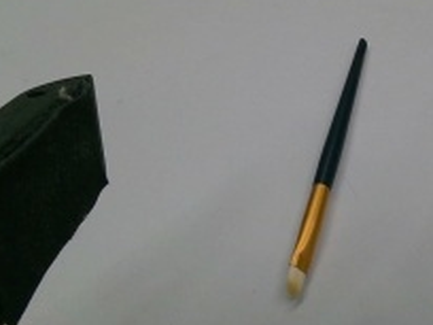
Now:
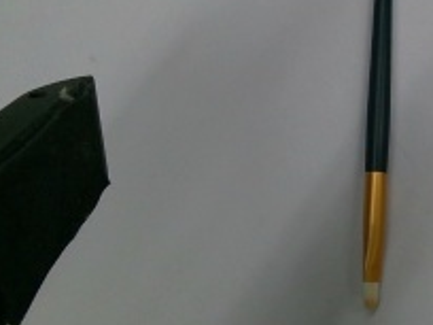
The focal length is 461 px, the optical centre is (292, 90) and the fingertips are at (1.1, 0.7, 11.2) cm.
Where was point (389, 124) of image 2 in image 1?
[341, 151]
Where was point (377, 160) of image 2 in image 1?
[324, 176]
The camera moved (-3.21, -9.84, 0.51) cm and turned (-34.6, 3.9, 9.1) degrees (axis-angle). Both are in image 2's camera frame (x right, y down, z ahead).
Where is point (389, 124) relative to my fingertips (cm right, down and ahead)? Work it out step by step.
Same point in image 1: (341, 151)
Lens distortion: small
With the camera's turn undone = (341, 151) rotated by (34.6, -3.9, -9.1) degrees = (298, -151)
Parallax in y = -151 − 124 = -275 px
Pixels from centre = -151 − 90 = -241 px
Depth = (focal length × move down − pixels from centre × move ahead) / parallax = (461 × (-9.84) − (-241) × 0.51) / (-275) = (-4536.24 − (-122.91)) / (-275) = -4413.33 / (-275) = 16.0 cm
Right of the camera = (x − centre x) × depth / focal length = (389 − 292) × 16.0 / 461 = 3.4 cm
Down from the camera = (y − centre y) × depth / focal length = (124 − 90) × 16.0 / 461 = 1.2 cm
From the fingertips = (right, down, depth) − fingertips = (3.4, 1.2, 16.0) − (1.1, 0.7, 11.2) = (2.3, 0.5, 4.8) cm
Between the fingers? no
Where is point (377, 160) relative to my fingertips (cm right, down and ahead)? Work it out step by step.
Same point in image 1: (324, 176)
Lens distortion: small
With the camera's turn undone = (324, 176) rotated by (34.6, -3.9, -9.1) degrees = (283, -118)
Parallax in y = -118 − 160 = -278 px
Pixels from centre = -118 − 90 = -208 px
Depth = (focal length × move down − pixels from centre × move ahead) / parallax = (461 × (-9.84) − (-208) × 0.51) / (-278) = (-4536.24 − (-106.08)) / (-278) = -4430.16 / (-278) = 15.9 cm
Right of the camera = (x − centre x) × depth / focal length = (377 − 292) × 15.9 / 461 = 2.9 cm
Down from the camera = (y − centre y) × depth / focal length = (160 − 90) × 15.9 / 461 = 2.4 cm
From the fingertips = (right, down, depth) − fingertips = (2.9, 2.4, 15.9) − (1.1, 0.7, 11.2) = (1.8, 1.7, 4.7) cm
Between the fingers? no
